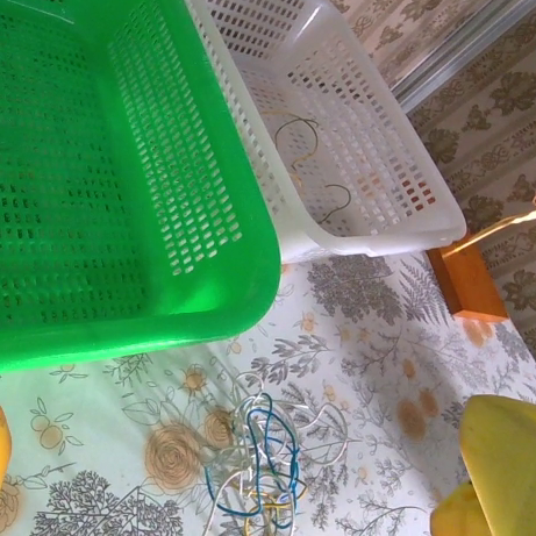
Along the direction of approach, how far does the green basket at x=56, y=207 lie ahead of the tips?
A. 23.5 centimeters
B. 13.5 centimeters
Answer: A
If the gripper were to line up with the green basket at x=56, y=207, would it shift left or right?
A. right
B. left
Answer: B
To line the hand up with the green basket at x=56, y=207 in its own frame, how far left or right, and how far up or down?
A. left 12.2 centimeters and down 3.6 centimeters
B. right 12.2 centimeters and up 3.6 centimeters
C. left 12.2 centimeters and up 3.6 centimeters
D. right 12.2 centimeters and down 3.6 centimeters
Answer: A
